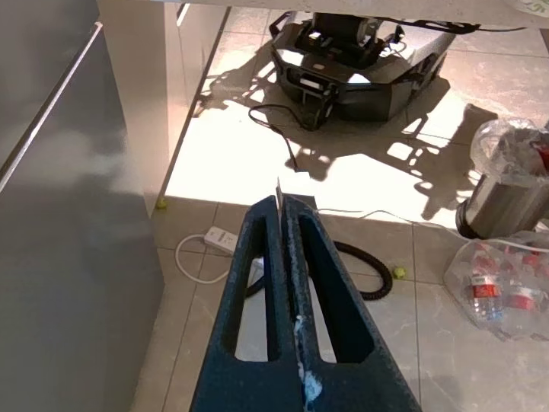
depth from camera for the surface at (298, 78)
around 5.2ft
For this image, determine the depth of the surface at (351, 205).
around 5.0ft
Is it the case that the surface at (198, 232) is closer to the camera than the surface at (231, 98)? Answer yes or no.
yes
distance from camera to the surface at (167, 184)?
around 5.0ft
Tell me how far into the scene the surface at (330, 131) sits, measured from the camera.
around 5.6ft
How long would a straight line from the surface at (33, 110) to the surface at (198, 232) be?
around 3.0ft
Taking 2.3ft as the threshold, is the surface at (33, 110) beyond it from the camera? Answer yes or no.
no
